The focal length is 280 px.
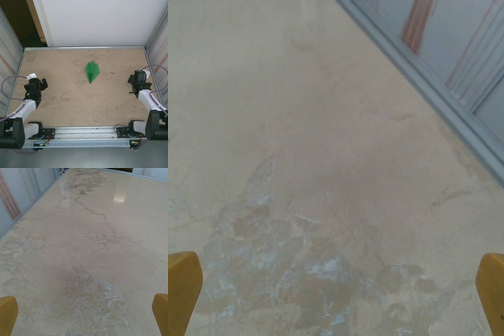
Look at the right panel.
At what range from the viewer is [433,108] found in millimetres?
256

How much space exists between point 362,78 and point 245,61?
11.6 centimetres

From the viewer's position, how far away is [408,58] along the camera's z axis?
317 mm

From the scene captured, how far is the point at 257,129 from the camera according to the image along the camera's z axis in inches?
9.39

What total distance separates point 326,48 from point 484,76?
0.159 metres

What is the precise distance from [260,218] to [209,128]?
0.093 m

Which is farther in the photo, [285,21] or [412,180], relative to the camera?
[285,21]

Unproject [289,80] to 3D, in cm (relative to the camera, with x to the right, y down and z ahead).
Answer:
(-4.4, -8.4, 26.2)

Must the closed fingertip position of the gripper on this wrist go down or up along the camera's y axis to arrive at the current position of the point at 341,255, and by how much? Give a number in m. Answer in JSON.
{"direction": "down", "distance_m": 0.030}

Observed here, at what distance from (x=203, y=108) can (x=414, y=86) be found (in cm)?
19.8

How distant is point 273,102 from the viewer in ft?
0.823

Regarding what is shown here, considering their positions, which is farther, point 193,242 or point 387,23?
point 387,23

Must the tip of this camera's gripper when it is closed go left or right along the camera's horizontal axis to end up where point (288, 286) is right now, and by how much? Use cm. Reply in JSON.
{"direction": "left", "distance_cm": 3.4}

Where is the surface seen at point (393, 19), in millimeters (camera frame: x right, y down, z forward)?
(72, -186, 342)

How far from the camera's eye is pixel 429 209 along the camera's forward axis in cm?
21.5

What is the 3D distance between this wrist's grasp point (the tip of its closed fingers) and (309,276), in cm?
10.8

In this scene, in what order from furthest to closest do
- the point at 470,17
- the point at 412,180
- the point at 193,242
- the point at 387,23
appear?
the point at 387,23, the point at 470,17, the point at 412,180, the point at 193,242

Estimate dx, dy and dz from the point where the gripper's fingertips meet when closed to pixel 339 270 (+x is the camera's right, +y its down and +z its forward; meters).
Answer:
(0.002, 0.039, 0.100)

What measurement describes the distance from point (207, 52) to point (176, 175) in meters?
0.133

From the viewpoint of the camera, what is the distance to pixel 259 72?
0.868 ft

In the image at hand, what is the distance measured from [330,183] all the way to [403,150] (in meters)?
0.069

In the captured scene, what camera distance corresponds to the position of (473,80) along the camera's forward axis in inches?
11.12

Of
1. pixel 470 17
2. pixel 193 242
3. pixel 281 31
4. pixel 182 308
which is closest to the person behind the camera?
pixel 182 308

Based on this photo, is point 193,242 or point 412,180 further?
point 412,180

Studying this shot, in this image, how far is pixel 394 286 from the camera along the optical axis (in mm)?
191

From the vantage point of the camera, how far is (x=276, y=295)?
186mm

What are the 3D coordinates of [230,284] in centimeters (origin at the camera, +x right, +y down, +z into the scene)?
(-7.2, 8.0, 18.8)
